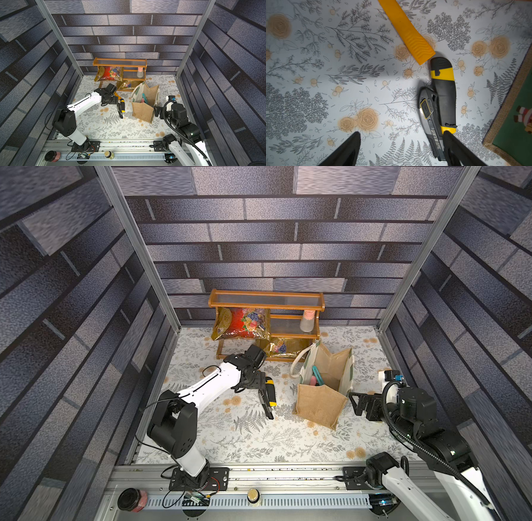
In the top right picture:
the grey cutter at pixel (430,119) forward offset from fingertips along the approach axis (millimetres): 62
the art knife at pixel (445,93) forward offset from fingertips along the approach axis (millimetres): 80
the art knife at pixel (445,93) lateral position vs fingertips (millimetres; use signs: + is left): -81
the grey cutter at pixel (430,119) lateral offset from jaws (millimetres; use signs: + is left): -54
